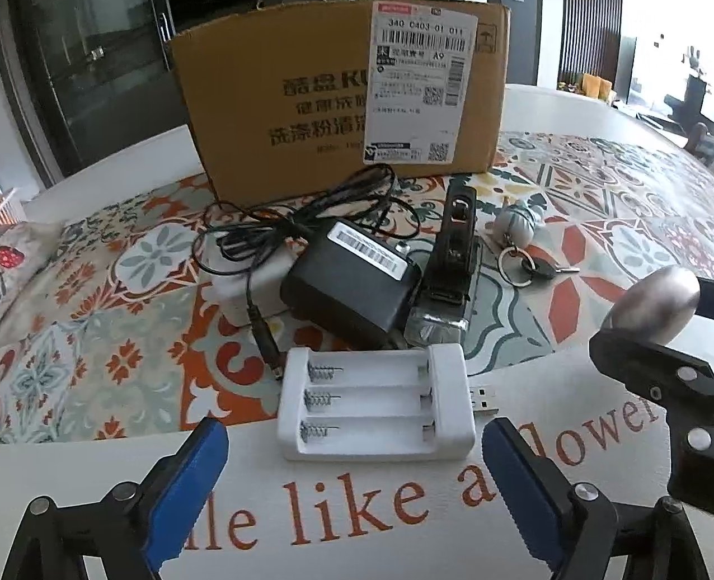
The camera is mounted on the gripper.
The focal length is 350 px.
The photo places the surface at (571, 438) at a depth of 12.0 cm.
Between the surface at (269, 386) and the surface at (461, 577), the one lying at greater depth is the surface at (269, 386).
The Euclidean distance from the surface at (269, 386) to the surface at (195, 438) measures 6.3 cm.
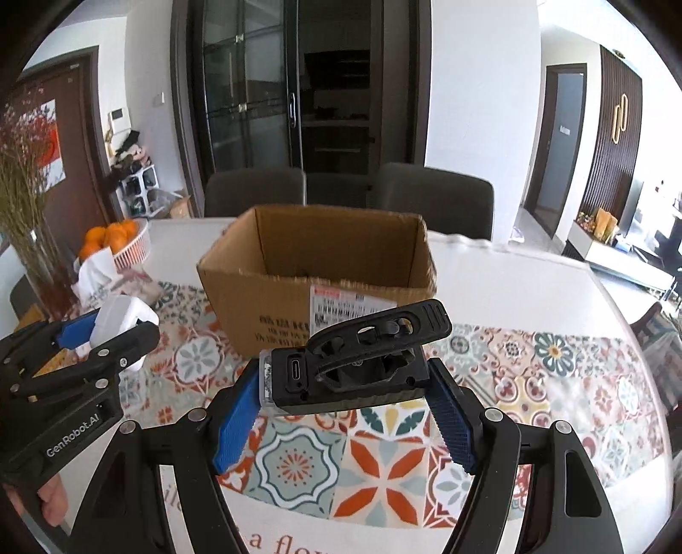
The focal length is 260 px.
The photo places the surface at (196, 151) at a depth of 145.2 cm.
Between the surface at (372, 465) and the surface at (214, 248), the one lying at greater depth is the surface at (214, 248).
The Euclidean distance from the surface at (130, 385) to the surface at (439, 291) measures 54.4 cm.
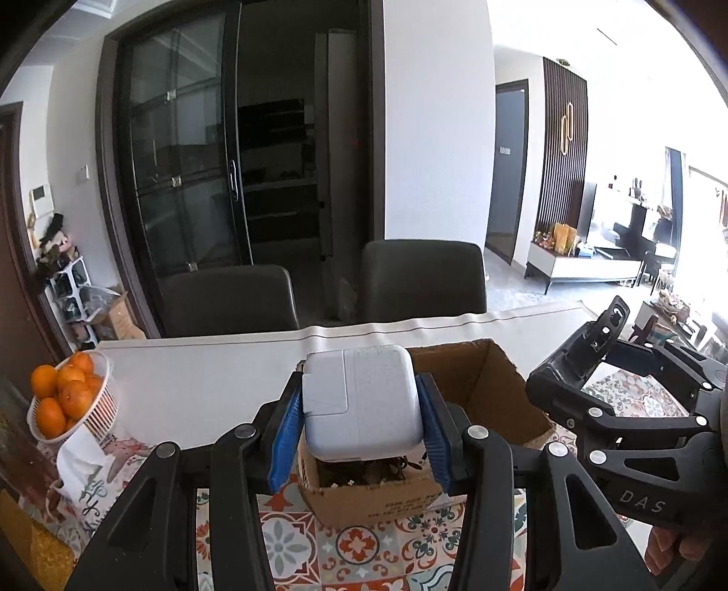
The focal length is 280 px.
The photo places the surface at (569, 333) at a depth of 56.9 cm.
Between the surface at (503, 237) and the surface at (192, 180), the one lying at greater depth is the surface at (503, 237).
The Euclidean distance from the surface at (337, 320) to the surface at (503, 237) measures 287.5 cm.
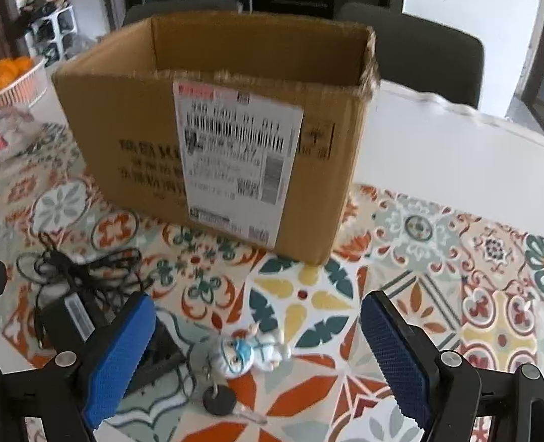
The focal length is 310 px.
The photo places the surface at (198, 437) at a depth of 16.4 cm.
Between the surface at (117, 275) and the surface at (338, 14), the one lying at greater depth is the surface at (338, 14).
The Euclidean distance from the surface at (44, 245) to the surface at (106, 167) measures 11.6 cm.
